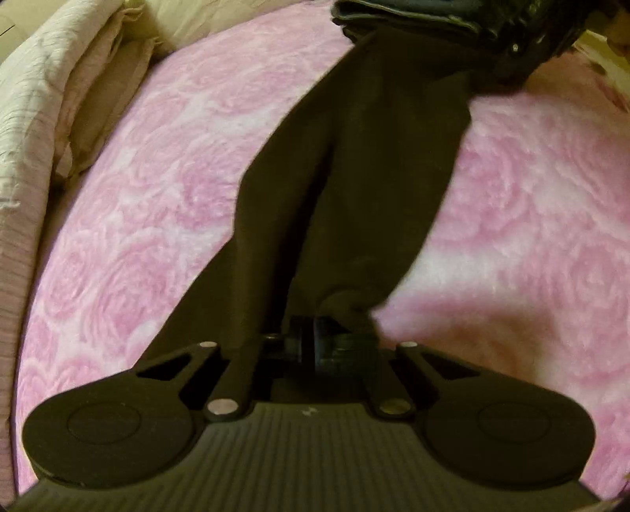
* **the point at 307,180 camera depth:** 0.18 meters
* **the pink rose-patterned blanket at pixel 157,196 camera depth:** 0.26 meters
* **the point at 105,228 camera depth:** 0.29 meters
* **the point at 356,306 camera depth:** 0.15 meters
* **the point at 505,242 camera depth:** 0.16 meters
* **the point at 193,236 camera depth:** 0.22 meters
